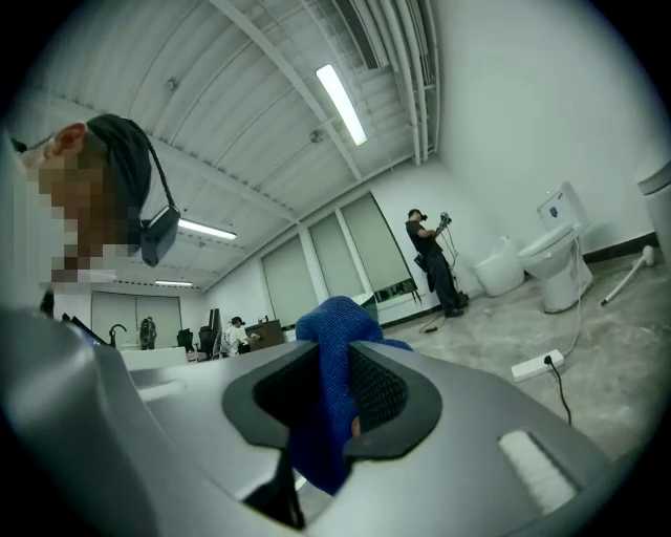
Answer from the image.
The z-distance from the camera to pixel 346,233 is 3.1m.
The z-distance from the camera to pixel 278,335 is 3.2m.
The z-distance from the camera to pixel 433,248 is 1.8m.
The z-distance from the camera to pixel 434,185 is 2.4m.
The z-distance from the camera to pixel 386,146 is 2.4m.
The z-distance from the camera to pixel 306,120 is 1.6m.
